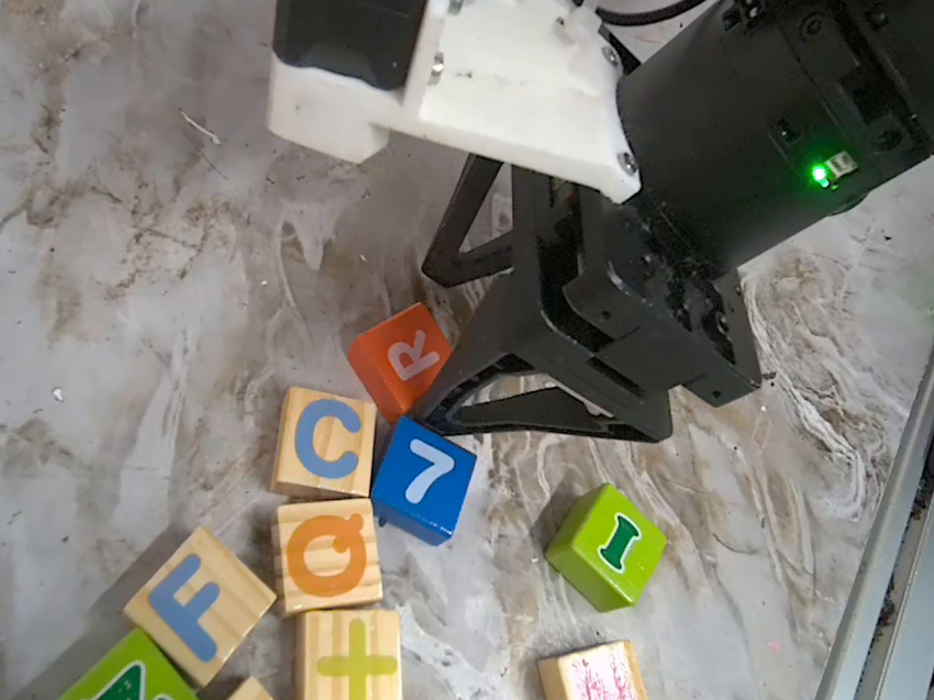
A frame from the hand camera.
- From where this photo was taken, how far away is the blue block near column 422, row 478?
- 9.5 in.
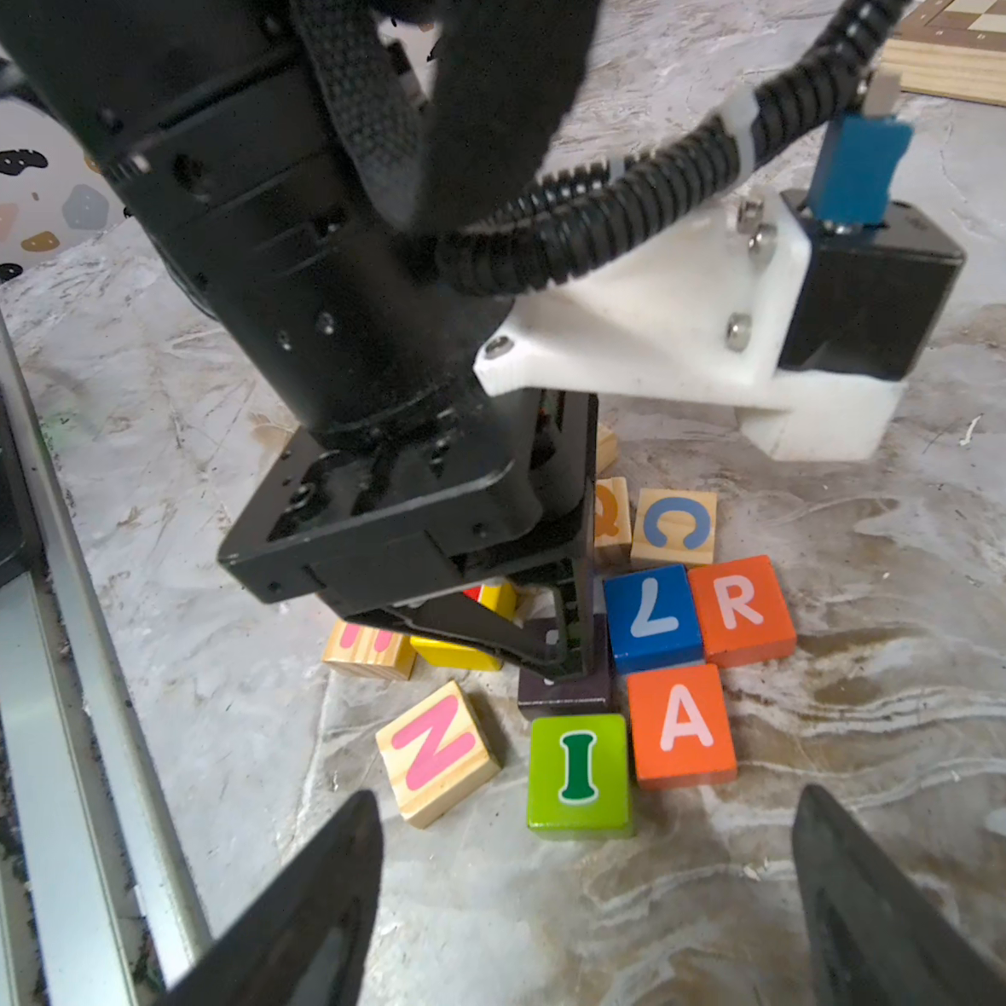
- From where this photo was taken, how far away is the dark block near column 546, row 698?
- 7.3 in.
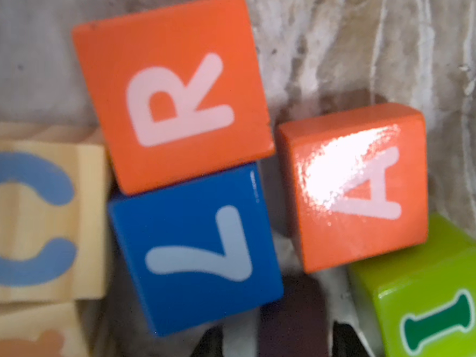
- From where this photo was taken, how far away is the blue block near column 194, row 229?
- 2.8 in.
